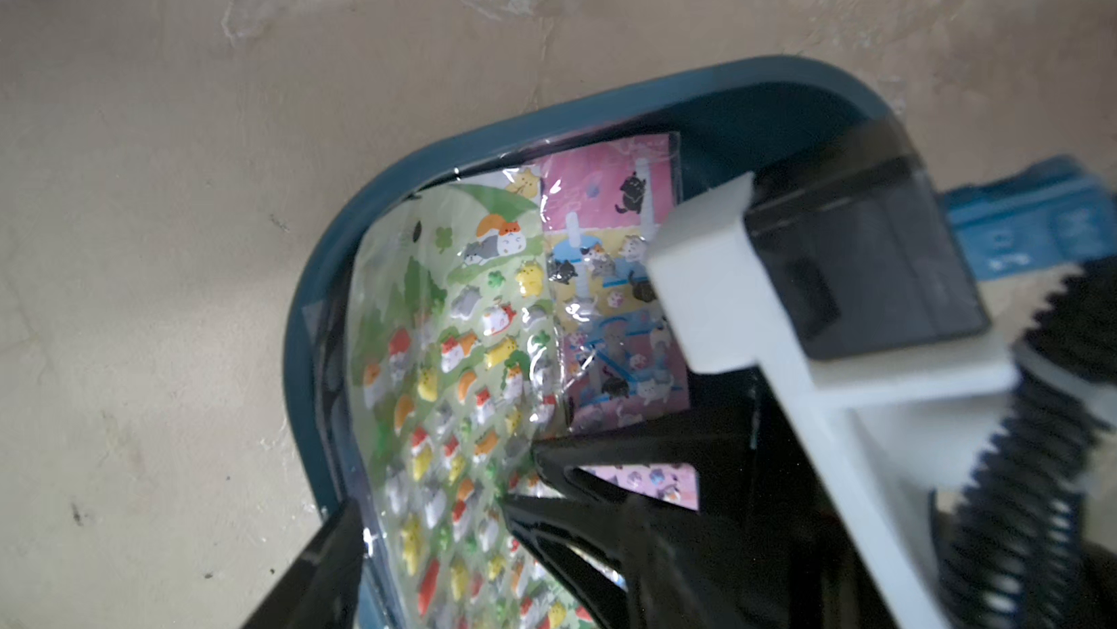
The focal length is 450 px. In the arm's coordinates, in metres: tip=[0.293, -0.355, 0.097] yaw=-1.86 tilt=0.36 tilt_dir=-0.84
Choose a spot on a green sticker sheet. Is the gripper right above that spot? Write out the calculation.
Green sticker sheet: pixel (451, 326)
Going straight down, the gripper lands at: (467, 410)
Offset right in the image ≈ -0.004 m
Offset up in the image ≈ 0.025 m
Image right, in the arm's axes = (cos(yaw), sin(yaw)) = (cos(-1.86), sin(-1.86)) = (-0.285, -0.958)
Image up, in the arm's axes = (-sin(yaw), cos(yaw)) = (0.958, -0.285)
Move = offset right · image right + offset up · image up = -0.004 · (-0.285, -0.958) + 0.025 · (0.958, -0.285) = (0.025, -0.003) m
New position = tip + move = (0.293, -0.355) + (0.025, -0.003) = (0.318, -0.358) m
Length of the move = √(0.025² + (-0.003)²) = 0.025 m
Lined up (within 0.02 m)? 0.025 ≥ 0.02, so no
